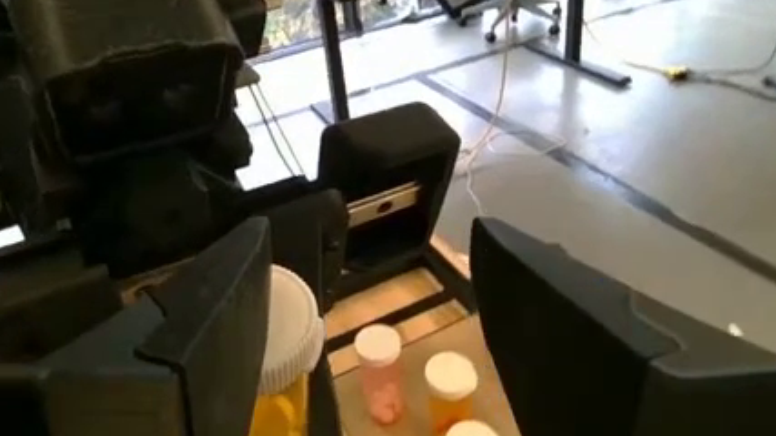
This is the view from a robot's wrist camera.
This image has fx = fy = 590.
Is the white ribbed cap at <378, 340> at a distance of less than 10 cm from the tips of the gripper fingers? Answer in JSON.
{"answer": false}

